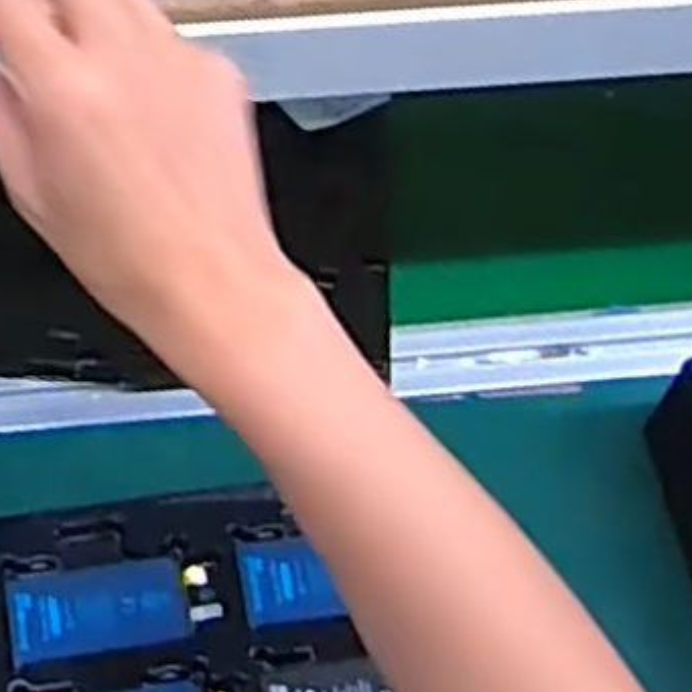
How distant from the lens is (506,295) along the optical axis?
31.03 inches

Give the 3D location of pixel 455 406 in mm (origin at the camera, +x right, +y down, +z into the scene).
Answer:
(55, 31, 684)

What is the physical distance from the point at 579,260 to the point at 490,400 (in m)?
0.149

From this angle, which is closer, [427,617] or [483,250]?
[427,617]

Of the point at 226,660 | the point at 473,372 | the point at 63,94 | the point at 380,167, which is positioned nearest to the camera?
the point at 63,94

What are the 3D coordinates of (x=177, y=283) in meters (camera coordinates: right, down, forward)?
(-0.052, -0.019, 0.405)

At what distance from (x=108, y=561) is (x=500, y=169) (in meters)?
0.337

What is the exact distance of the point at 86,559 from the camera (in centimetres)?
60.1

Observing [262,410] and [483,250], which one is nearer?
[262,410]

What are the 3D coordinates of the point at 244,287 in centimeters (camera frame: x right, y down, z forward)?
(-3.2, -1.8, 41.1)

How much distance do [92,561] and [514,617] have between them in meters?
0.260

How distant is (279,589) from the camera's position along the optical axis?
603mm

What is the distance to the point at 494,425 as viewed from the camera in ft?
2.252

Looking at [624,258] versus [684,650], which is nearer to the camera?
[684,650]

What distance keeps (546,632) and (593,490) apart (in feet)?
0.948

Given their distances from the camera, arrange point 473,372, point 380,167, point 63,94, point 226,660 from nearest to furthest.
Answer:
point 63,94 → point 226,660 → point 473,372 → point 380,167

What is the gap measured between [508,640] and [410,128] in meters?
0.433

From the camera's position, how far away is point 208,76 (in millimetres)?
420

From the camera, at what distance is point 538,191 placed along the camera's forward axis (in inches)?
31.25

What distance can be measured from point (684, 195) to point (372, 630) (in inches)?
17.86

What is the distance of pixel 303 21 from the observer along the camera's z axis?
1.691 feet

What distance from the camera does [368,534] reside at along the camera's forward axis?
412mm

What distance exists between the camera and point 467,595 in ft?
1.327
